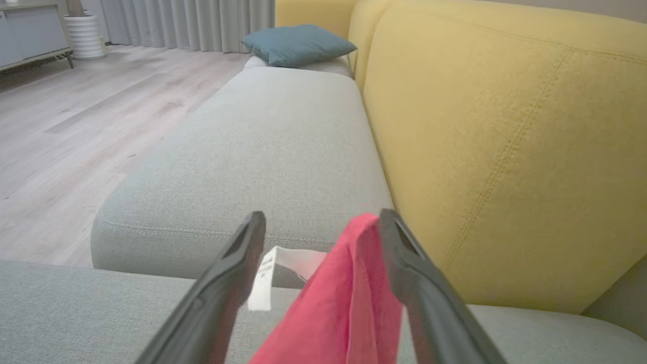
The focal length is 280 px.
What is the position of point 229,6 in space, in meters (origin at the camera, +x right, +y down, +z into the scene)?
(-1.011, -1.886, 3.068)

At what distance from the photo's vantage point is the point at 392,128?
0.732m

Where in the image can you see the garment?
(341, 312)

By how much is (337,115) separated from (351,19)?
162.6cm

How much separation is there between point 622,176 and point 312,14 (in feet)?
8.094

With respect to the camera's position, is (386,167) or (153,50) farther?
(153,50)

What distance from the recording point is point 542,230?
353 mm

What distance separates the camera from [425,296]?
0.072 metres

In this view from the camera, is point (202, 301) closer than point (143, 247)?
Yes

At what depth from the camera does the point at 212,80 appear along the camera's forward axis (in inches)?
92.17

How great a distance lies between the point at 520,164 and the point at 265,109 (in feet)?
2.234

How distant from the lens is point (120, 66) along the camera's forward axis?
2482 mm

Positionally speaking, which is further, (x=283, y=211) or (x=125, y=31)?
(x=125, y=31)

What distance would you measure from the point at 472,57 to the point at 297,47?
3.717ft

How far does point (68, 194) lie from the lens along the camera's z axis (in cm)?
100.0

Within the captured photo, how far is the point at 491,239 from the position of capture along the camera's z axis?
1.227 ft

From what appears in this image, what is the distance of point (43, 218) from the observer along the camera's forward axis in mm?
889

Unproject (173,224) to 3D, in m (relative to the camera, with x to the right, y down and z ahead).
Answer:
(-0.248, 0.070, 0.458)
